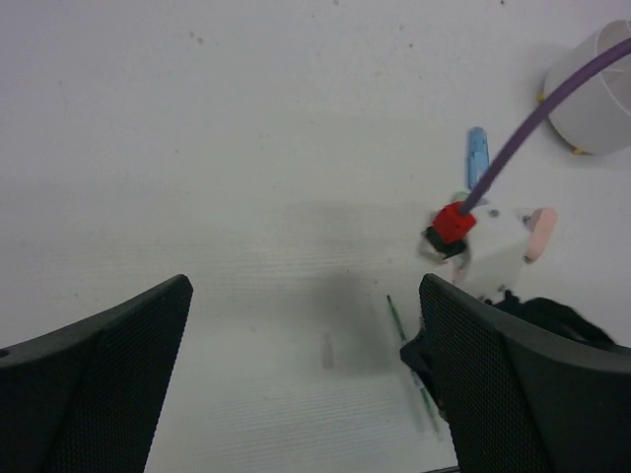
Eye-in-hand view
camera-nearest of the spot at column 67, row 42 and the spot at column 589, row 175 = spot at column 67, row 42
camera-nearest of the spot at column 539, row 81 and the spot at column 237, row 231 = spot at column 237, row 231
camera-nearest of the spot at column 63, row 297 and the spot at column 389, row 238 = spot at column 63, row 297
